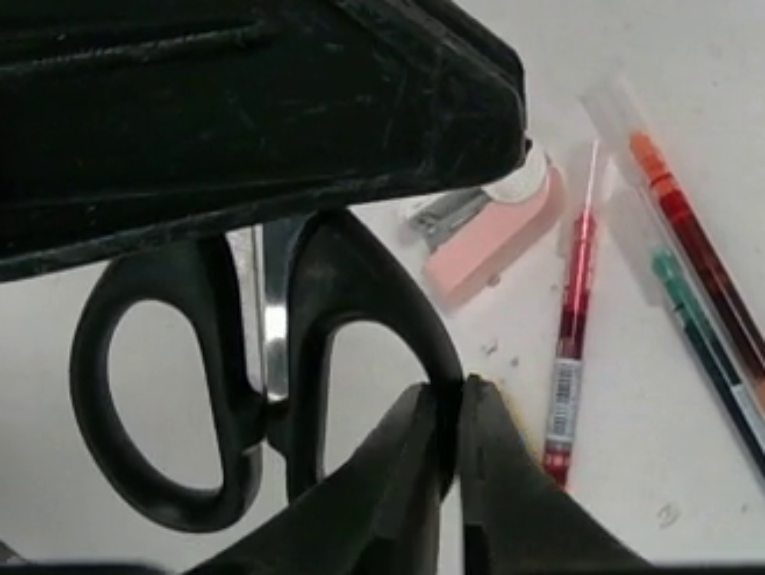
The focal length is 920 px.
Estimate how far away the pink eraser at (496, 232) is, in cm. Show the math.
Actual size: about 2.3 cm
Edges: (479, 212), (517, 256)
Size in pixels = sqrt((517 - 479)^2 + (256 - 212)^2) = 58 px
Depth = focal length * actual size / size in pixels = 920 * 2.3 / 58 = 36.5 cm
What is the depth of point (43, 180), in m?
0.12
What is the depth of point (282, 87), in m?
0.12
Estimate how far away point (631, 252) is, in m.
0.34
